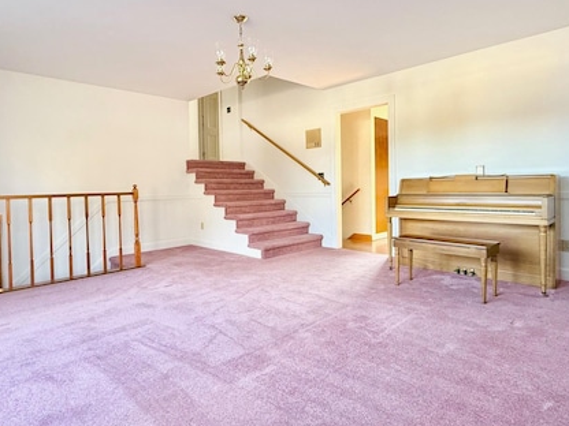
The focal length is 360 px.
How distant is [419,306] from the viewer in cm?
302

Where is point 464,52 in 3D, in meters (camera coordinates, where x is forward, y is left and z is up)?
(4.12, -2.02, 1.84)

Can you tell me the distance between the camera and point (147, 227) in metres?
5.67

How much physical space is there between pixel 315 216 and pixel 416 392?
164 inches

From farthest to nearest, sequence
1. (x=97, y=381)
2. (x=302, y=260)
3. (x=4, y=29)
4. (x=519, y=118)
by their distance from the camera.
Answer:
1. (x=302, y=260)
2. (x=519, y=118)
3. (x=4, y=29)
4. (x=97, y=381)

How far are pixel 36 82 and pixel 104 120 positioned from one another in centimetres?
98

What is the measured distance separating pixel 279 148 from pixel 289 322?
4136 mm

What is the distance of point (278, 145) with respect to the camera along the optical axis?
6321 mm

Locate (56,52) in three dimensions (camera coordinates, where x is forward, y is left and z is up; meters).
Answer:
(3.68, 2.53, 1.79)

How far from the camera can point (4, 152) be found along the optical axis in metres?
4.28

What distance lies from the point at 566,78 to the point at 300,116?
3.44 m

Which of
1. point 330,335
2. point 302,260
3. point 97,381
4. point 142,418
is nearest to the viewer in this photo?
point 142,418

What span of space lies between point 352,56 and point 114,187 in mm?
3903

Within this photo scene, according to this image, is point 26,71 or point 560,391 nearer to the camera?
point 560,391

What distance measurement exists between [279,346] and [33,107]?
4555 mm

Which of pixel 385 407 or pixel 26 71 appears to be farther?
pixel 26 71

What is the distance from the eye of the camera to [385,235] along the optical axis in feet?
23.1

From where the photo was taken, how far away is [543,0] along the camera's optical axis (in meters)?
2.97

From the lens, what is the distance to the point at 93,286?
11.9 ft

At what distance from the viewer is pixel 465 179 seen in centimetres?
404

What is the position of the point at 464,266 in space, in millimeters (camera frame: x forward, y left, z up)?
(3990, -1884, -556)

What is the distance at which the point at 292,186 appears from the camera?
6204mm
